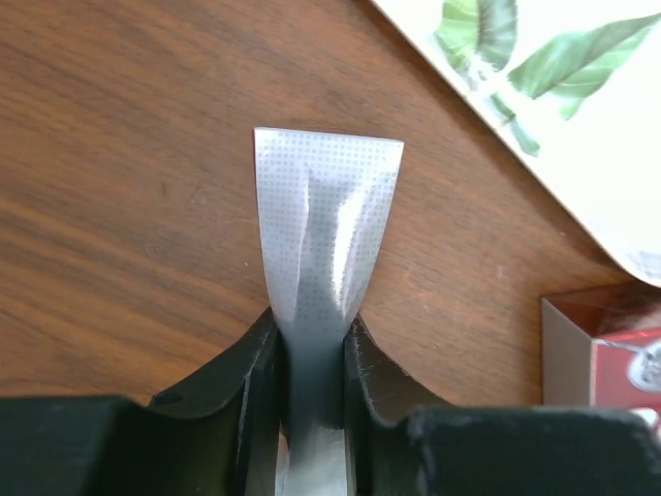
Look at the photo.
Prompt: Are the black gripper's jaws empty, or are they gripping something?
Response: The jaws are gripping a pale, shiny packet.

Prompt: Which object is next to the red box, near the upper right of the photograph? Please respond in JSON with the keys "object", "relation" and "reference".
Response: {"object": "white tray with a green leaf design", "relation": "next to", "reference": "red box"}

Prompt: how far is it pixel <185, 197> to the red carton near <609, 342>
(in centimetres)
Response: about 17.6 cm

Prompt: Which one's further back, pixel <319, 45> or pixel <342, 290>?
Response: pixel <319, 45>

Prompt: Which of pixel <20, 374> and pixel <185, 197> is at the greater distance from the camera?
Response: pixel <20, 374>

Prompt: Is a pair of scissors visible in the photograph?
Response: No, none is visible.

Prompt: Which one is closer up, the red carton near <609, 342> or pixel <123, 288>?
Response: the red carton near <609, 342>

